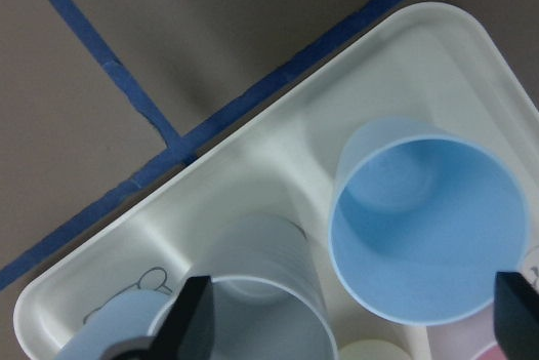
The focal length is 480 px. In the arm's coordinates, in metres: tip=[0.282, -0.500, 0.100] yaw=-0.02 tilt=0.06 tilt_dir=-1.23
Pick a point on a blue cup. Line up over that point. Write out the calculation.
Blue cup: pixel (428, 218)
Spot straight below the gripper: (344, 246)
Offset right in the picture ≈ 0.047 m
Offset up in the picture ≈ -0.009 m, ignoring height (the point only appears above the landing spot because of the viewpoint)
Picture right, in the arm's axes = (cos(yaw), sin(yaw)) = (cos(-0.02), sin(-0.02)) = (1.000, -0.020)
Picture up, in the arm's axes = (-sin(yaw), cos(yaw)) = (0.020, 1.000)
Move = offset right × picture right + offset up × picture up = 0.047 × (1.000, -0.020) + (-0.009) × (0.020, 1.000) = (0.047, -0.010) m
Target = tip + move = (0.282, -0.500) + (0.047, -0.010) = (0.329, -0.510) m
Distance to move = √(0.047² + (-0.010)²) = 0.048 m
Lined up before the move (within 0.02 m)? 0.048 ≥ 0.02, so no
